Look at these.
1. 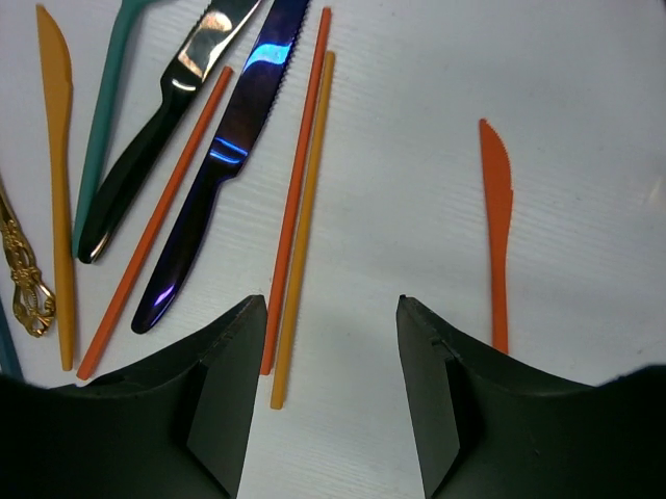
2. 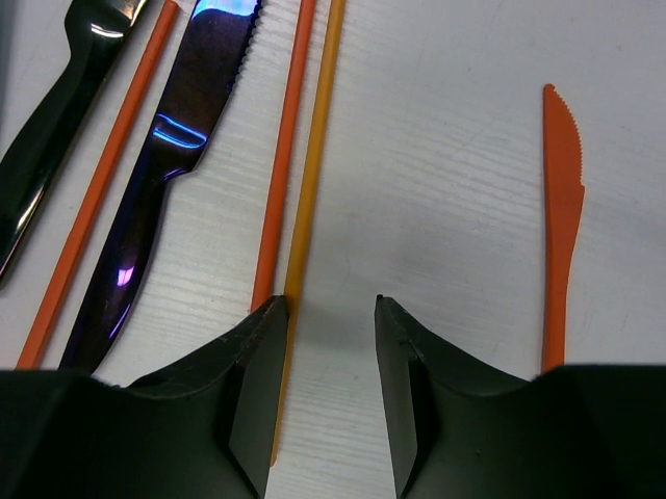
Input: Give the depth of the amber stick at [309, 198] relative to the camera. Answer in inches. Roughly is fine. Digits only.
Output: 6
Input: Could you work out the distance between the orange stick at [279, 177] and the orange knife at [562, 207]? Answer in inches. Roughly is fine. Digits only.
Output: 4
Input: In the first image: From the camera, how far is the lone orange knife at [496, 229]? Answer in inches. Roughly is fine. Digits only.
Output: 8
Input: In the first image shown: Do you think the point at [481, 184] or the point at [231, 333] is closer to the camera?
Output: point at [231, 333]
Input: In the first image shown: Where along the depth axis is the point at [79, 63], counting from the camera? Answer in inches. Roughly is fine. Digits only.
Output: 8
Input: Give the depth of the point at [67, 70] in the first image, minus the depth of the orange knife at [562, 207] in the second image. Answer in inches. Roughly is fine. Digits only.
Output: 2
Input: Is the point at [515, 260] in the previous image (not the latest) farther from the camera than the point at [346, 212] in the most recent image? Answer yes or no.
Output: Yes
